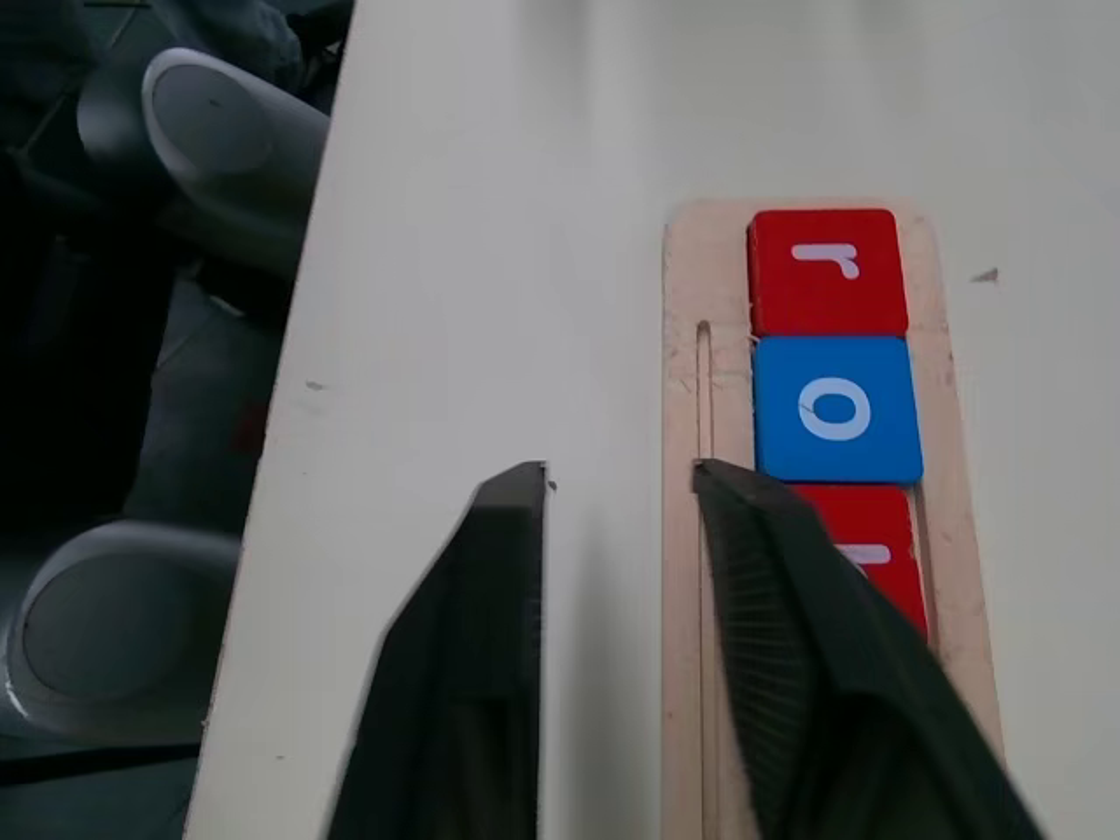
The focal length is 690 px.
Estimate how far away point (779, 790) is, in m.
0.069
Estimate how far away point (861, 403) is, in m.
0.132
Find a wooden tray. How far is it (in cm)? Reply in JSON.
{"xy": [706, 340], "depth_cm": 14.7}
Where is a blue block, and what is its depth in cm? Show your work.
Position in the image: (833, 398)
Opposite edges: (755, 411), (916, 411)
Size in the image = 916 − 755 = 161 px
Actual size ≈ 3.0 cm
Depth = focal length × actual size / size in the image = 690 × 3.0 / 161 = 12.9 cm
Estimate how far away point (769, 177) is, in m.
0.160
